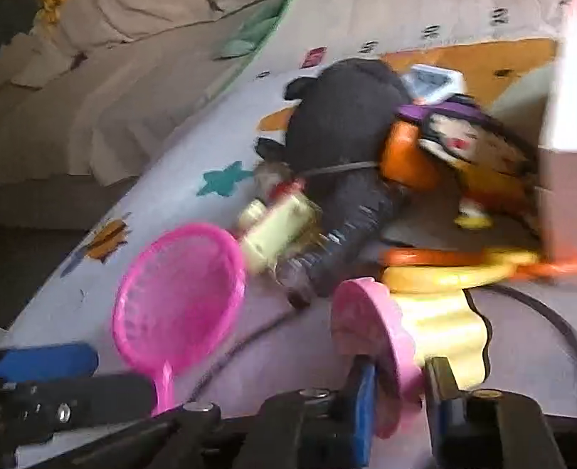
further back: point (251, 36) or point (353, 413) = point (251, 36)
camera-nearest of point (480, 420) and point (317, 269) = point (480, 420)
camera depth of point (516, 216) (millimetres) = 239
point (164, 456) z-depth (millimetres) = 75
